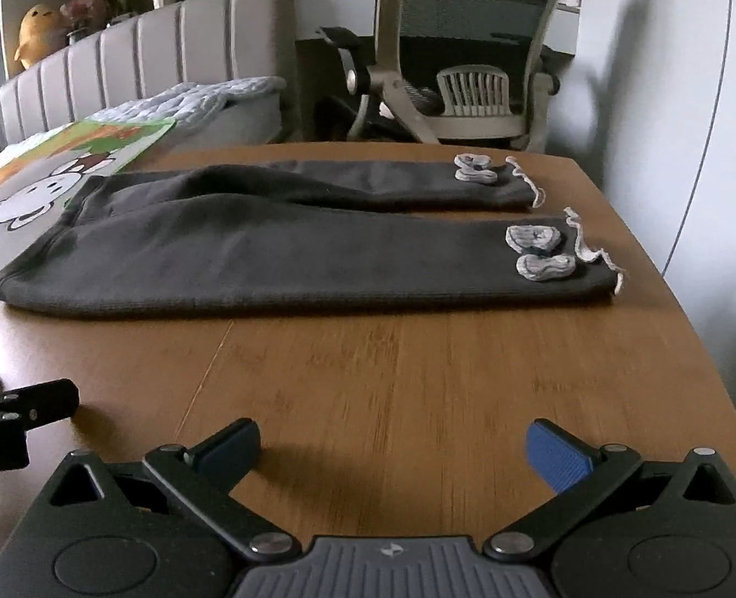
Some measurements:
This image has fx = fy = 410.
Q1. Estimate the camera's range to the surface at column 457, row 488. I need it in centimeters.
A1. 13.3

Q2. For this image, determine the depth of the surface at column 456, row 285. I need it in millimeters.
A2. 214

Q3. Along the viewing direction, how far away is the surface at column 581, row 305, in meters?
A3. 0.209

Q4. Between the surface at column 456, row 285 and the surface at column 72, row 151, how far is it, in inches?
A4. 29.7

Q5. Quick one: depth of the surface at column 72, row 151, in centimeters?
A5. 57.8

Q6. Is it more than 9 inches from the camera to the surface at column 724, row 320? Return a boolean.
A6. True

